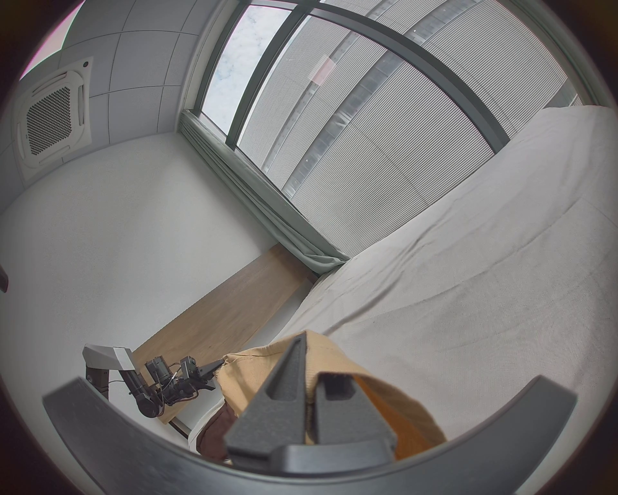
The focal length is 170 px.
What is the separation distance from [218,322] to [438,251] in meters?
1.125

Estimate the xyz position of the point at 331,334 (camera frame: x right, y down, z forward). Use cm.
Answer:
(7.9, 29.5, 52.5)

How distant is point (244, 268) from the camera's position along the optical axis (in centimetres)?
116.1

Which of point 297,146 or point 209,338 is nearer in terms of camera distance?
point 209,338

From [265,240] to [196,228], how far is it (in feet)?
1.876

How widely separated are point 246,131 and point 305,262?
132.4cm

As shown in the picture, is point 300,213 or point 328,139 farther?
point 300,213

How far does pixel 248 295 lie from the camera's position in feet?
3.505

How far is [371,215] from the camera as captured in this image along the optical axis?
1.120 meters

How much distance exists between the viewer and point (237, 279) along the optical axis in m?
1.091

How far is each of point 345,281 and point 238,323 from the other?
695 mm

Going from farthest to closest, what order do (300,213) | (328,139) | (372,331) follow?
1. (300,213)
2. (328,139)
3. (372,331)

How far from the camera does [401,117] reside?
73.2cm

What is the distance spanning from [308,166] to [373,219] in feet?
2.053

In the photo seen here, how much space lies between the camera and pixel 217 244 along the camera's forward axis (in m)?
1.164

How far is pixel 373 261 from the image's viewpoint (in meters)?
0.806

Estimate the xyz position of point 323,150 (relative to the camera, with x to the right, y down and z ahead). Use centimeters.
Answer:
(10.7, -68.9, 107.2)

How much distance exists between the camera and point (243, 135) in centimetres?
135.5

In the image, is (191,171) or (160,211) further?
(191,171)

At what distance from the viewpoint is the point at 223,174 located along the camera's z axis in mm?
1377

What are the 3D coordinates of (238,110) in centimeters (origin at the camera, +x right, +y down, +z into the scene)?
(-63.7, -125.0, 118.6)

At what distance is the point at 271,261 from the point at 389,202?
97.0 centimetres

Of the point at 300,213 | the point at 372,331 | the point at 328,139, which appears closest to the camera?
the point at 372,331
